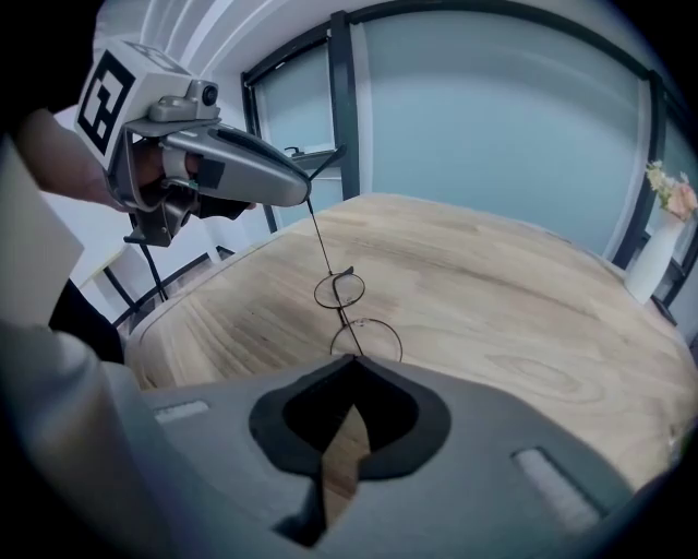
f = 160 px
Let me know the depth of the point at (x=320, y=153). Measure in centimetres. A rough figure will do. The depth is 90 cm.
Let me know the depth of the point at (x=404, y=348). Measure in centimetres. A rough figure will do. The depth is 12 cm.
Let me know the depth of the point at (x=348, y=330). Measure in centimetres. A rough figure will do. The depth is 14 cm.
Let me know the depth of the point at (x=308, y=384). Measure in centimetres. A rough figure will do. The depth is 7 cm.
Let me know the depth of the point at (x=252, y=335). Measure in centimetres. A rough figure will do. The depth is 13 cm.
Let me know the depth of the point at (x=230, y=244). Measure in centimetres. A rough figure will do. The depth is 212 cm.
